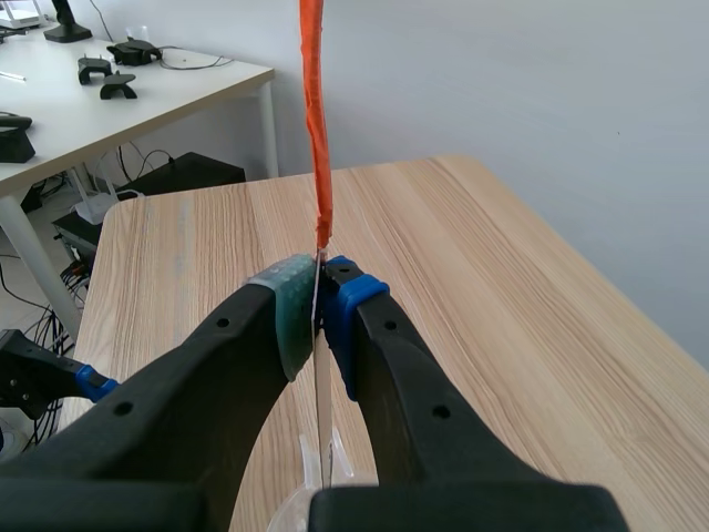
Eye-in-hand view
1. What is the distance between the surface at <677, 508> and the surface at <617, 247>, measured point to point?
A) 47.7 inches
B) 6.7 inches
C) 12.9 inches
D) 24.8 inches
D
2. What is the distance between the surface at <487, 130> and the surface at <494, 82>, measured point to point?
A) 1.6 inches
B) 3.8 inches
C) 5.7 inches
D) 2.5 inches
B
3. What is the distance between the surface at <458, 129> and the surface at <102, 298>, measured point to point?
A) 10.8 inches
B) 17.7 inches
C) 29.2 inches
C
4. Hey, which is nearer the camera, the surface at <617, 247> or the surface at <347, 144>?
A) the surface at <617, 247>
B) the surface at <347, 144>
A
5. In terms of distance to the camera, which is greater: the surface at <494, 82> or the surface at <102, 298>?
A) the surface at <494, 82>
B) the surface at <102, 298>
A
